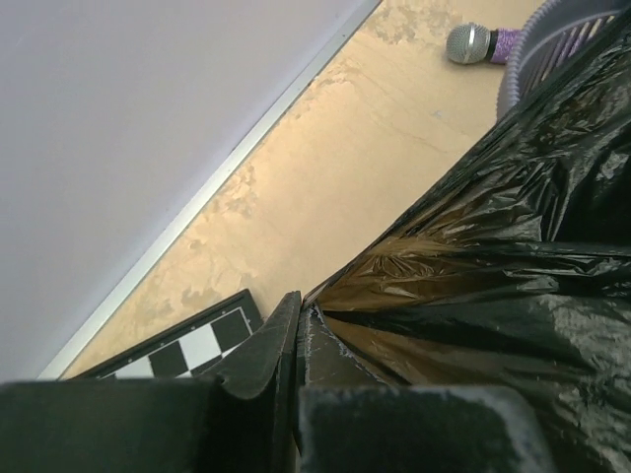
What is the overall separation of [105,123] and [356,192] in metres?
0.275

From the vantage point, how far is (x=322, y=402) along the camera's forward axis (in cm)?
3.3

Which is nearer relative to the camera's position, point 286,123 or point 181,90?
point 181,90

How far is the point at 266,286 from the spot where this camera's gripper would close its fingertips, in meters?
0.292

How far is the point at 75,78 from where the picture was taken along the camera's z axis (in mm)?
314

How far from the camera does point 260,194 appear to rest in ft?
1.585

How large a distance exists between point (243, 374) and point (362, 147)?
45.2 cm

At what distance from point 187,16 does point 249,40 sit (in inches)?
3.92

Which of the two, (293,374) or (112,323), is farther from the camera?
(112,323)

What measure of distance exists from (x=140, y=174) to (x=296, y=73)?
27.5 cm

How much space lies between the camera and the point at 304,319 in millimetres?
114

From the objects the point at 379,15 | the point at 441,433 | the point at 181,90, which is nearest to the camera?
the point at 441,433

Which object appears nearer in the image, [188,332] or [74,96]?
[74,96]

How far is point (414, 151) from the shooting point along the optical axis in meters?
0.489

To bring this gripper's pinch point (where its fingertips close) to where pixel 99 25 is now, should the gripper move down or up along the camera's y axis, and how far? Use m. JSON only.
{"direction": "up", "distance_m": 0.199}

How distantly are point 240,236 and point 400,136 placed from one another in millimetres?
242

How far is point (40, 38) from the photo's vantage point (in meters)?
0.281

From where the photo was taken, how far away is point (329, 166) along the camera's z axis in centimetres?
49.1

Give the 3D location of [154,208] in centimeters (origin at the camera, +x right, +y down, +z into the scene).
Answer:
(-20.2, -3.8, 46.2)

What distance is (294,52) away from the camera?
1.792ft

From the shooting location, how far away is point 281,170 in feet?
1.624

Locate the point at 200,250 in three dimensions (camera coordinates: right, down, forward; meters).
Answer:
(-0.145, 0.013, 0.460)

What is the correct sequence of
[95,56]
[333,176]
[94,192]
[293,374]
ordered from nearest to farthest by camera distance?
1. [293,374]
2. [95,56]
3. [94,192]
4. [333,176]

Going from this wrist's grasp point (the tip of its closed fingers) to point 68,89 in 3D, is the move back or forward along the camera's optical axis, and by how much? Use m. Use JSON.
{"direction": "forward", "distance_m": 0.166}

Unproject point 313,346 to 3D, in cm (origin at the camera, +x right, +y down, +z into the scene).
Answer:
(-0.2, 2.6, 9.3)

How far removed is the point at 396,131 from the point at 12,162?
16.04 inches

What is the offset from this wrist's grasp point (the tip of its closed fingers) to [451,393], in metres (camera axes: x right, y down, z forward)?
(0.019, -0.011, -0.115)
